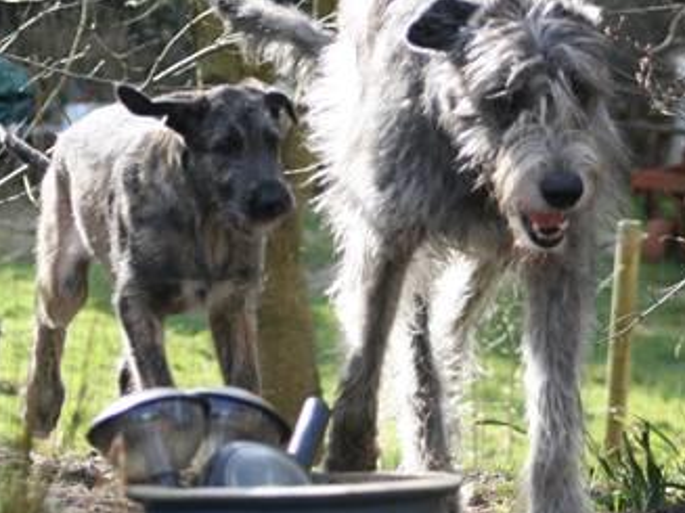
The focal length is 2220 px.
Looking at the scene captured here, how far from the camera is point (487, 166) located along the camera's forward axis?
6988 millimetres

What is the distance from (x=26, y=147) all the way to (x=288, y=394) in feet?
6.15

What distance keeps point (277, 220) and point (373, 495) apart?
297 centimetres

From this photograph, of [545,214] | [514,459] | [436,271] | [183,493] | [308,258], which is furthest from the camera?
[308,258]

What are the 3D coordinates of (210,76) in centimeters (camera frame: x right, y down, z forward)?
(-60, -82, 1011)

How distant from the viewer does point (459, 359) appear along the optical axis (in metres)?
8.58

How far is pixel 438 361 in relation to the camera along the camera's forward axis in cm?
838

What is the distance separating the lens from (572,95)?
6.92 metres

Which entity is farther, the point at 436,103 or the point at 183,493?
the point at 436,103

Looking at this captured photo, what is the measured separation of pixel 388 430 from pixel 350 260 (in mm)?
5923

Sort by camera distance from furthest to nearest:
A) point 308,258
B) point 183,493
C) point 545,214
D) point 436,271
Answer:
point 308,258
point 436,271
point 545,214
point 183,493

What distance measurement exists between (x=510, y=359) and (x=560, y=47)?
1068 centimetres

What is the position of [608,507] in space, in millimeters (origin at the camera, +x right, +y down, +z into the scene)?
(949, 897, 7980)

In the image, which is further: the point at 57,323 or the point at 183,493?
the point at 57,323

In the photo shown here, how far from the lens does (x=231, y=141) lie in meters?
7.78

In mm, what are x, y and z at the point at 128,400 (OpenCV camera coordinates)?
(-497, 336, 5143)

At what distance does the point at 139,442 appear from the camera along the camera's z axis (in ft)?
17.0

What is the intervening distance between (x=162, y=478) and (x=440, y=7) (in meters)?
2.45

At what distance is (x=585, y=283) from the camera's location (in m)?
7.40

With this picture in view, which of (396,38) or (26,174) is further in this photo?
(26,174)

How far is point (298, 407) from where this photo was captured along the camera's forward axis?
34.0ft

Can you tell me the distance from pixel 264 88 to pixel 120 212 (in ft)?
2.33

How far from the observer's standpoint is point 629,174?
7780 mm
